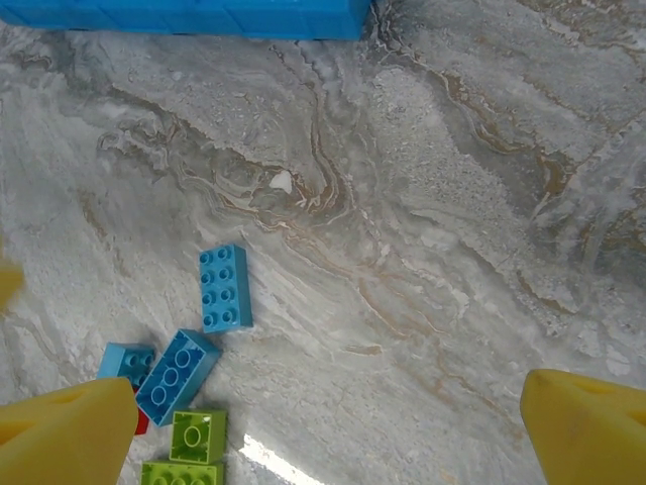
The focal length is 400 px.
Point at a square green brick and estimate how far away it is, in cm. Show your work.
Position in the image: (198, 442)
Edges: (173, 437), (225, 437)
Size in pixels = 225 − 173 = 52 px
True size ≈ 3.7 cm
Distance from the camera = focal length × true size ÷ size in pixels = 400 × 3.7 ÷ 52 = 28.5 cm
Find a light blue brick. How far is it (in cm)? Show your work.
Position in the image: (174, 383)
Edges: (149, 419), (203, 337)
Size in pixels = √((203 − 149)² + (419 − 337)²) = 98 px
True size ≈ 6.8 cm
Distance from the camera = focal length × true size ÷ size in pixels = 400 × 6.8 ÷ 98 = 27.8 cm
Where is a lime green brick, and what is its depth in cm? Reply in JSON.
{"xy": [159, 470], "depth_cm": 28.5}
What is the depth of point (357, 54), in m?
0.335
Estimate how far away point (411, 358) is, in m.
0.260
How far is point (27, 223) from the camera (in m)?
0.412
